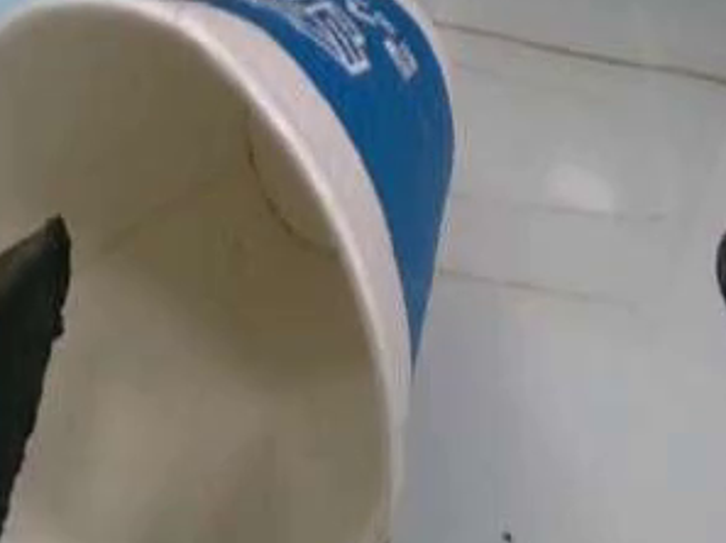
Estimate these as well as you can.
- cup (x, y): (243,360)
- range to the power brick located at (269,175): Not found
- farther object (the spot at pixel (631,201) | the spot at pixel (602,294)): The spot at pixel (631,201)
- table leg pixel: Not found
